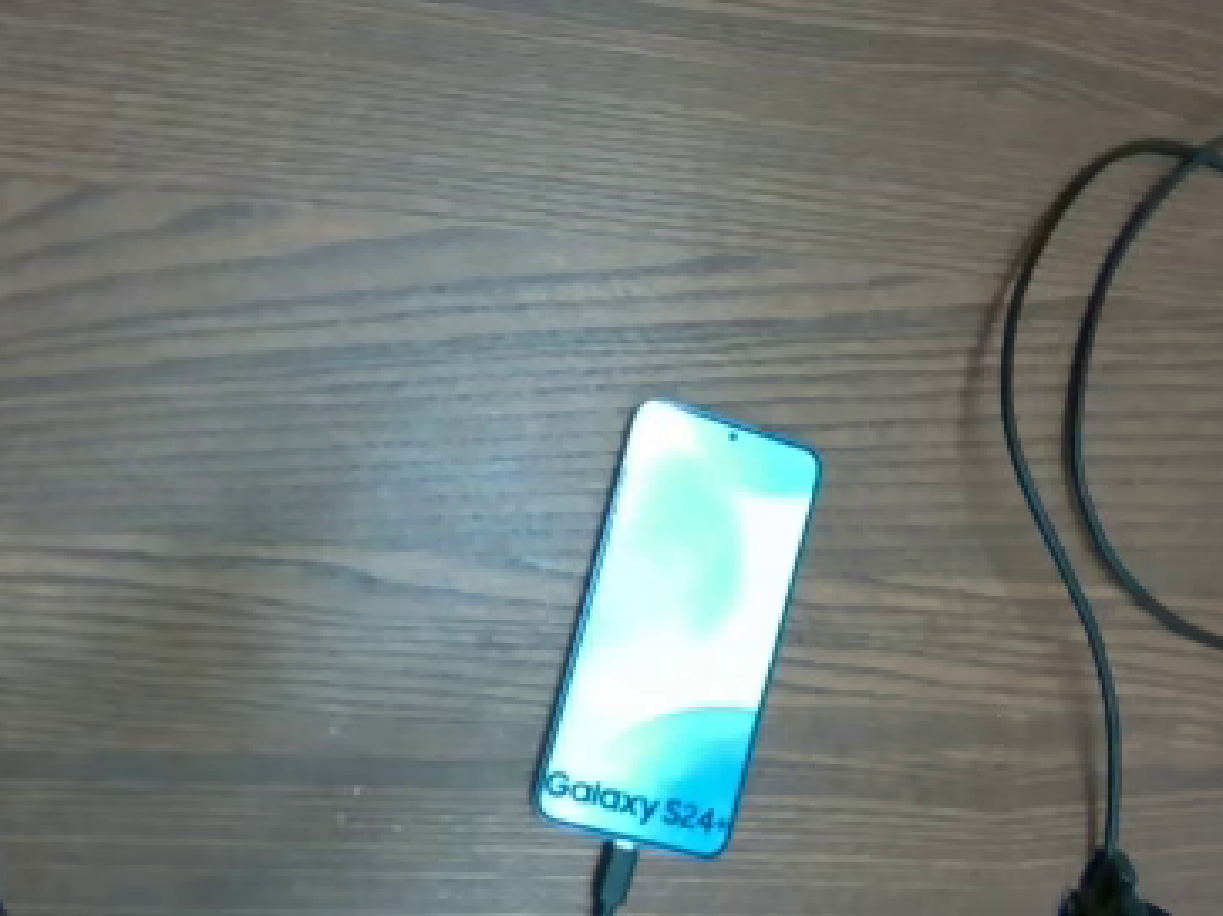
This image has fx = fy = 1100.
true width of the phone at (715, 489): 75 mm
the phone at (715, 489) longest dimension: 157 mm
